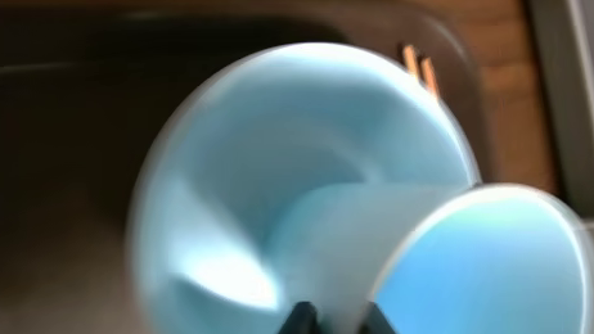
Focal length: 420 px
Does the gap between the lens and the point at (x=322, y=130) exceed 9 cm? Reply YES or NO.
YES.

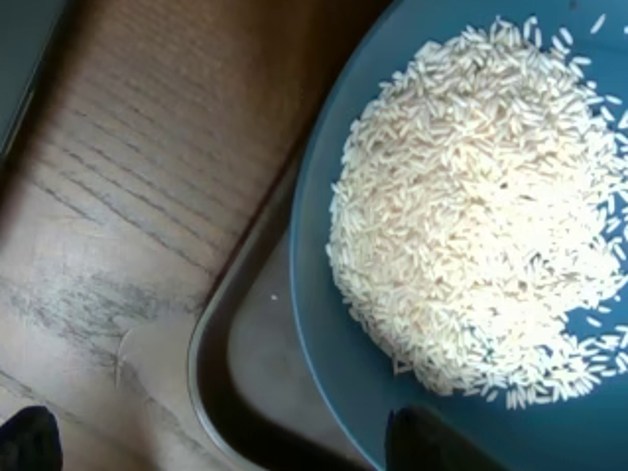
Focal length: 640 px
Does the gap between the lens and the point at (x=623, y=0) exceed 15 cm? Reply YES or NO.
YES.

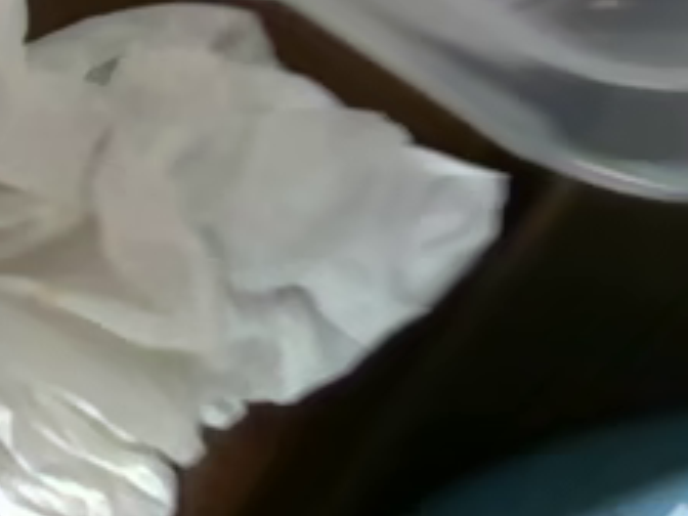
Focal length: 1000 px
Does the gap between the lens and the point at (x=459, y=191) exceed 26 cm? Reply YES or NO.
NO.

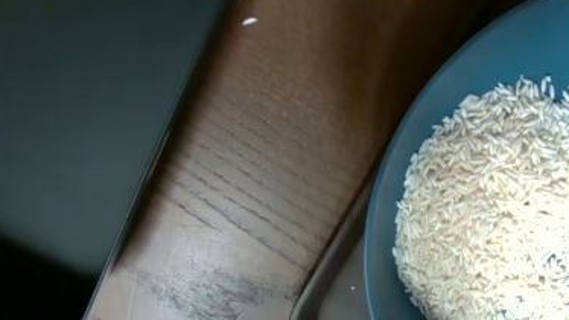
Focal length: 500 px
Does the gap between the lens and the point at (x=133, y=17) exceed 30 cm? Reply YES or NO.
NO.

